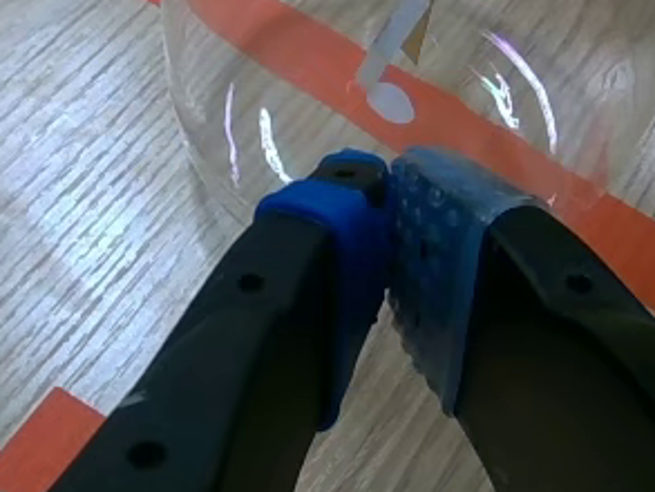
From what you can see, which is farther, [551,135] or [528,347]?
[551,135]

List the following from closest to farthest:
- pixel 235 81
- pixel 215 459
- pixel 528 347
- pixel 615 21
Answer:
pixel 215 459, pixel 528 347, pixel 235 81, pixel 615 21

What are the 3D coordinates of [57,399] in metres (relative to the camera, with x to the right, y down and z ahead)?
(-0.049, 0.028, 0.163)

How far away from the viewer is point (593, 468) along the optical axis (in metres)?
0.08

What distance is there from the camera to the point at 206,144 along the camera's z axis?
18.9 cm

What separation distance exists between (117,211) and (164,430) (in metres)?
0.12

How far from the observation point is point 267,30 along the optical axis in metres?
0.20

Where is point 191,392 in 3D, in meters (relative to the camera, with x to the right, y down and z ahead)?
(-0.011, 0.012, 0.075)

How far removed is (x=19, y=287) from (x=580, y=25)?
0.478 feet

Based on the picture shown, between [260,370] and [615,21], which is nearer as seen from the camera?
[260,370]

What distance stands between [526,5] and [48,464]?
0.15 m

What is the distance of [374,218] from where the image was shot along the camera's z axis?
0.11 meters

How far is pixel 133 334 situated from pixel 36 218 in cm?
3.3

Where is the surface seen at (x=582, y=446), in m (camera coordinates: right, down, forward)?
(0.024, 0.018, 0.084)

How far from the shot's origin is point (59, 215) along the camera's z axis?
0.589 ft

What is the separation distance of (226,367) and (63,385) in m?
0.10

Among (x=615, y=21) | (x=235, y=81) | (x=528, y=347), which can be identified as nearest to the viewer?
(x=528, y=347)

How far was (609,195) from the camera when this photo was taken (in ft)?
0.64

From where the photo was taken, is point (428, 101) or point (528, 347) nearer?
point (528, 347)

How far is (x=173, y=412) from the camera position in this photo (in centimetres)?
7.3

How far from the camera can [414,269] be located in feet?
0.39

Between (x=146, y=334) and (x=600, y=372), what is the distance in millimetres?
107

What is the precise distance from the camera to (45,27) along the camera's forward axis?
0.20 metres
